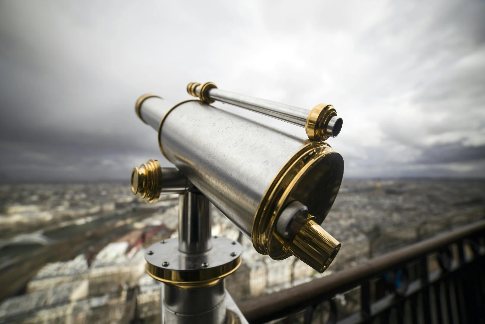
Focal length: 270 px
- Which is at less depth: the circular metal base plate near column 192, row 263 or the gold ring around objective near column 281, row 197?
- Closer: the gold ring around objective
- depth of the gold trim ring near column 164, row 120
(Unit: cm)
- Approximately 77.3 cm.
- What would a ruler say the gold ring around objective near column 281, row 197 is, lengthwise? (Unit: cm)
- About 18.5 cm.
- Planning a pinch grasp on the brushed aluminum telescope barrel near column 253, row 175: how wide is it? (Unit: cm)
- Just about 17.4 cm.
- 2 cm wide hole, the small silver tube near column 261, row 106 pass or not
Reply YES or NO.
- NO
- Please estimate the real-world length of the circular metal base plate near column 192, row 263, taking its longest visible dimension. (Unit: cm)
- close to 22.2 cm
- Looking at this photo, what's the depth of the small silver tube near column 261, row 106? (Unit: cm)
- The camera is 59.7 cm from the small silver tube near column 261, row 106.
